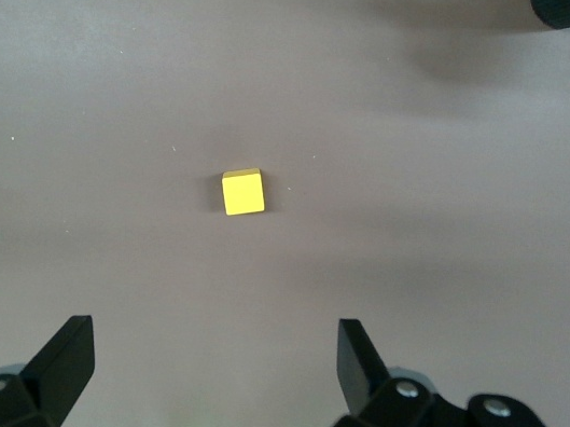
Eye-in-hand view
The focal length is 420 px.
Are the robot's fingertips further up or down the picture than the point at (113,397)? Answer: up
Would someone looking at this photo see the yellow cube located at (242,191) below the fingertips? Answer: no
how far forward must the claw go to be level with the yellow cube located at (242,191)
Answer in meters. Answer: approximately 0.372 m
